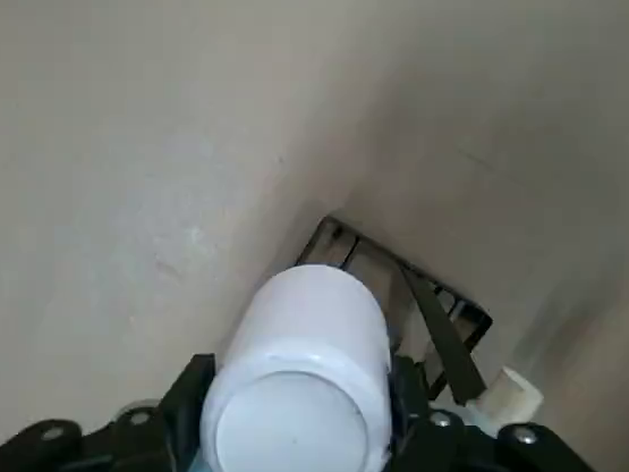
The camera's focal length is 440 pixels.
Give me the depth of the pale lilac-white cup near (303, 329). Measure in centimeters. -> 13.8 centimetres
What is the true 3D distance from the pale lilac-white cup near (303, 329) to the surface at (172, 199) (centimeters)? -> 19.2 centimetres
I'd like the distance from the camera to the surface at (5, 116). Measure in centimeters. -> 29.3 centimetres
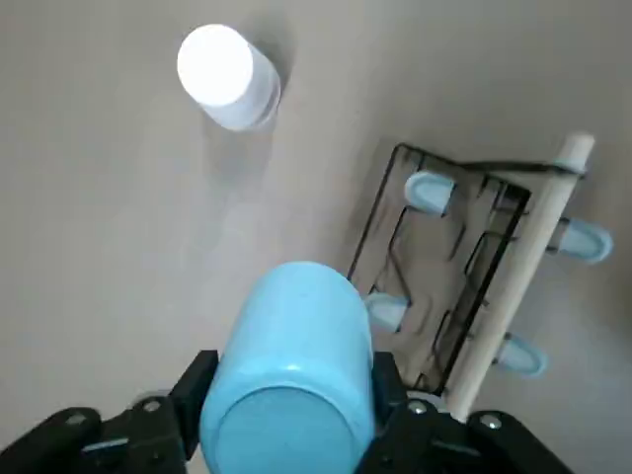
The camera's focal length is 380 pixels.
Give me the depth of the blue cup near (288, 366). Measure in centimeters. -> 11.2 centimetres
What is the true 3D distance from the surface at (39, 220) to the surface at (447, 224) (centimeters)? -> 40.9 centimetres
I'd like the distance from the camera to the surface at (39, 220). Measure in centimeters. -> 38.6 centimetres
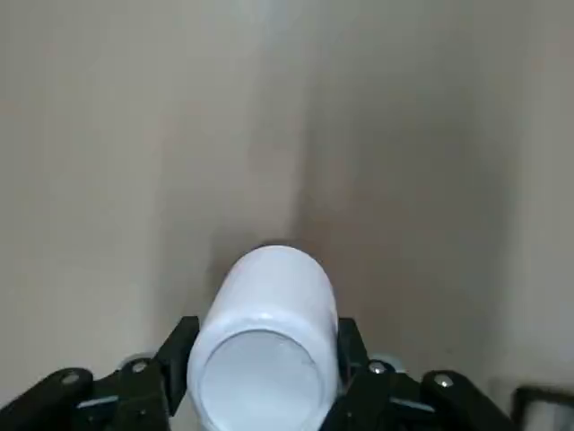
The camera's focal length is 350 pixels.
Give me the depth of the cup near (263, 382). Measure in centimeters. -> 12.7 centimetres
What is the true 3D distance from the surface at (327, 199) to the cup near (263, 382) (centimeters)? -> 12.1 centimetres
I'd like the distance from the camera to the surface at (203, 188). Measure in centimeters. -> 21.9 centimetres
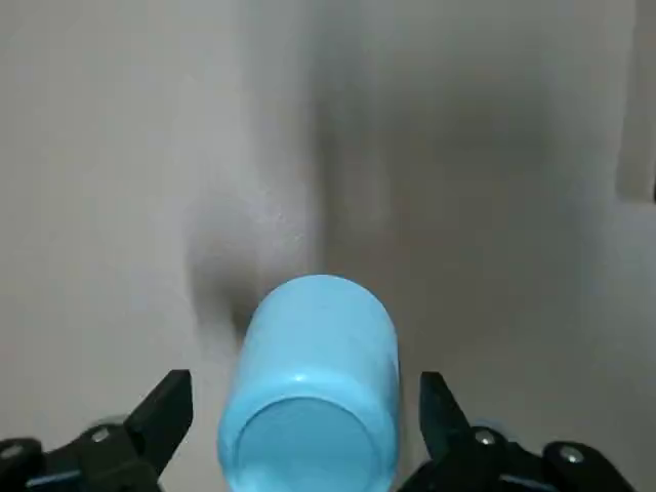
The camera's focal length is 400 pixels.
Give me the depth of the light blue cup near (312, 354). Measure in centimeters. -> 12.2 centimetres
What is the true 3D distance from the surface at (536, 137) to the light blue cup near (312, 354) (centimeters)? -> 14.1 centimetres
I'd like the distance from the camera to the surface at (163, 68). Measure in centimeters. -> 18.1 centimetres
